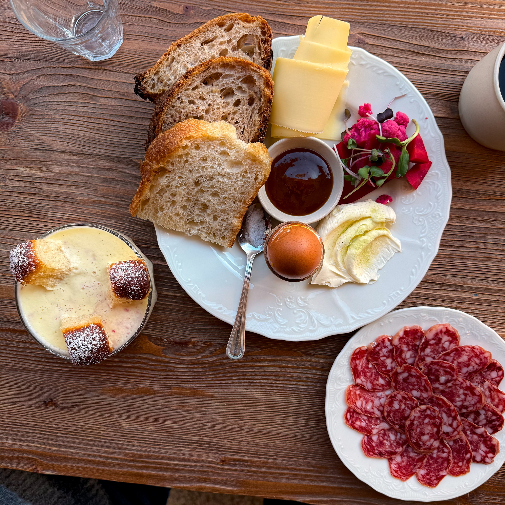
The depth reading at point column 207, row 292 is 0.39 m.
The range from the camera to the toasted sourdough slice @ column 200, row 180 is 0.37 m.
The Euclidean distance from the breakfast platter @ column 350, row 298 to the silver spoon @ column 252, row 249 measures 0.10 m.
